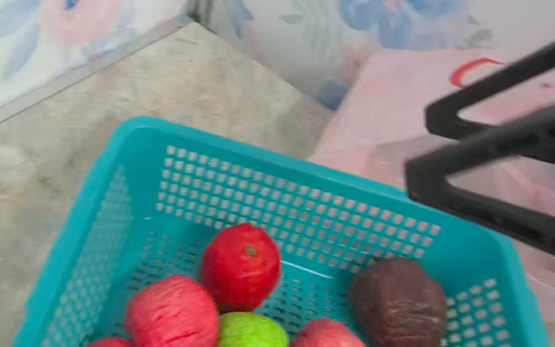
**Question:** How far away from the viewer does pixel (296, 223) sit?
**Answer:** About 45.8 cm

**Question:** I'd like to know which is nearer the camera: pixel (42, 35) or pixel (520, 326).
**Answer:** Pixel (520, 326)

**Question:** How far do you reckon pixel (42, 35) is from pixel (145, 257)?
**Answer:** About 30.1 cm

**Question:** Find the distance between pixel (543, 25) and the camera.
**Answer:** About 55.9 cm

**Question:** In terms of depth, which comes first from the camera: pixel (57, 98) or pixel (510, 337)?
**Answer:** Pixel (510, 337)

